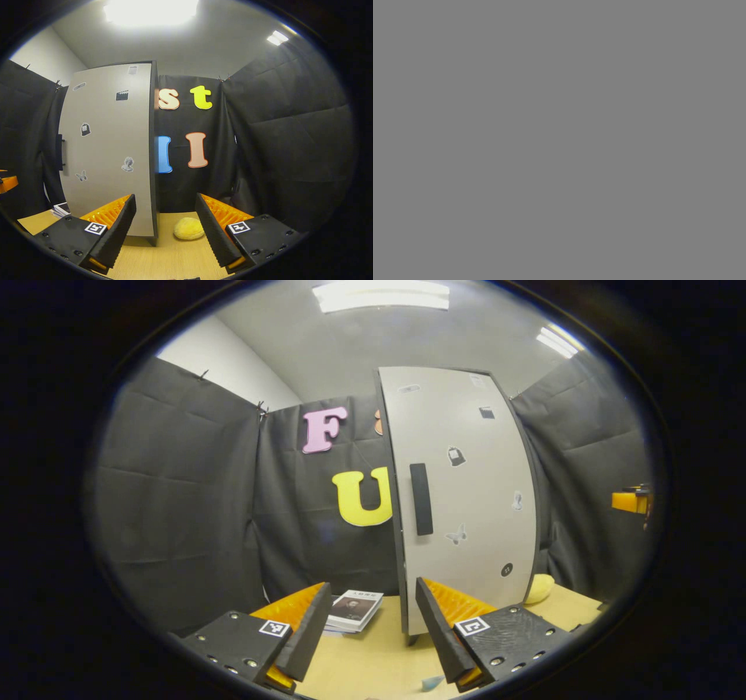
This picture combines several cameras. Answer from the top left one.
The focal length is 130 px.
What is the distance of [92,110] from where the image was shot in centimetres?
32.7

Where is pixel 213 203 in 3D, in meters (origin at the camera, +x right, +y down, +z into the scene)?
(0.033, 0.078, 0.119)

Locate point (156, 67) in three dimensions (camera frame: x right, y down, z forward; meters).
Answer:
(-0.111, -0.343, 0.420)

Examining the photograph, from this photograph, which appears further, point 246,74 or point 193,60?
point 193,60

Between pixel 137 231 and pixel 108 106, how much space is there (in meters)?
0.532

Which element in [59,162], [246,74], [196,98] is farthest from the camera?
[196,98]

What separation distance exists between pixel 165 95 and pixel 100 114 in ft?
2.550

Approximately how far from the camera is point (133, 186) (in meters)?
0.340

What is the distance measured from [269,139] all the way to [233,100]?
1.729ft

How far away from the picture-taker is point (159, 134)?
942 millimetres

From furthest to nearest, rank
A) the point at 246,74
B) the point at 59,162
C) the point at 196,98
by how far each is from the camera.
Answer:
the point at 196,98
the point at 246,74
the point at 59,162

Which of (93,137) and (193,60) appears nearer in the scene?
(93,137)

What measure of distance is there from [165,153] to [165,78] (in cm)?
83.7

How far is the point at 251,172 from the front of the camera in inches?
31.34

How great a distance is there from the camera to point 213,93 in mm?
1137

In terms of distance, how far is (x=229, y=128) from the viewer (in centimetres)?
103.5

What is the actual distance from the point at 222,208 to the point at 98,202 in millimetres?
417

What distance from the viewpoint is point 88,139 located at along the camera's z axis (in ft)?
1.036

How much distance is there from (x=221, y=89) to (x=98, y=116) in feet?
3.839

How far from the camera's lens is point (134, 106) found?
0.366 m

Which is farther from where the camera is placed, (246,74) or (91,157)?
(246,74)

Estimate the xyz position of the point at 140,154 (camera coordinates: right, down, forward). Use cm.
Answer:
(-14.0, 5.0, 35.8)

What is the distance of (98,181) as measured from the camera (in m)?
0.311
